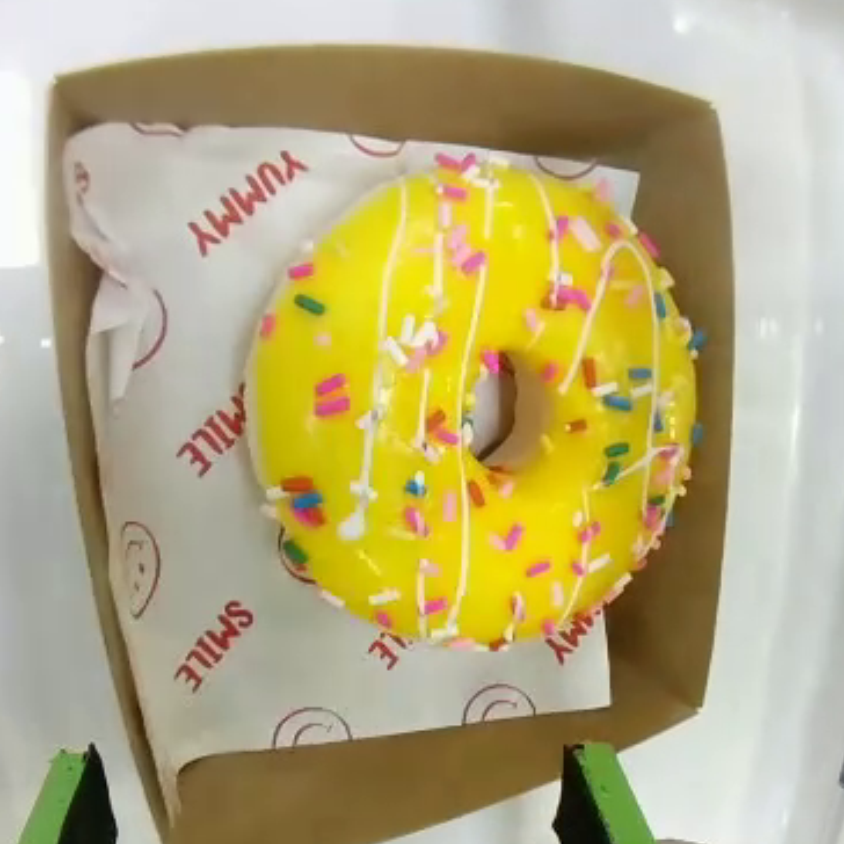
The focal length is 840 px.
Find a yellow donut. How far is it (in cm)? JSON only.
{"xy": [467, 270], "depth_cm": 13.4}
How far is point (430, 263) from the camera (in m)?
0.132
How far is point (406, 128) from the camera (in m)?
0.148
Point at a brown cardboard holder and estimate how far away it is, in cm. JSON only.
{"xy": [260, 810], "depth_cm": 15.9}
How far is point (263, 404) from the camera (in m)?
0.137
